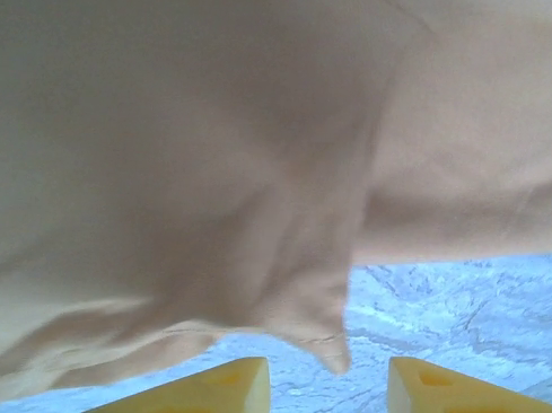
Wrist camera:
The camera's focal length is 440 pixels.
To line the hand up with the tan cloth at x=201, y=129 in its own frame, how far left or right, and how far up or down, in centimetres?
2.7 centimetres left and 4.8 centimetres up

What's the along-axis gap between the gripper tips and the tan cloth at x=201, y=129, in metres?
0.024 metres

